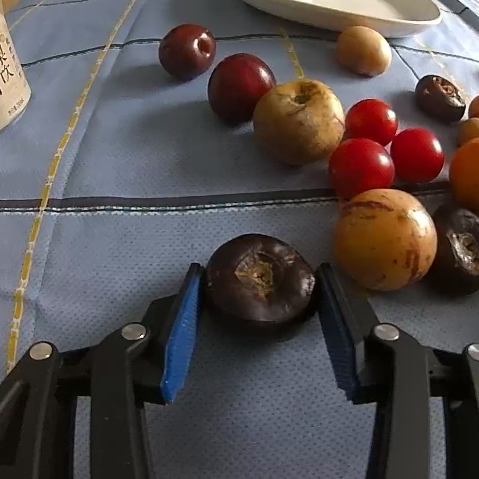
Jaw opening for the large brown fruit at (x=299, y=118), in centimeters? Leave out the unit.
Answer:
4.6
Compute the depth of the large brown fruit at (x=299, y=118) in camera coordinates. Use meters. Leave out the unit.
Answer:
0.144
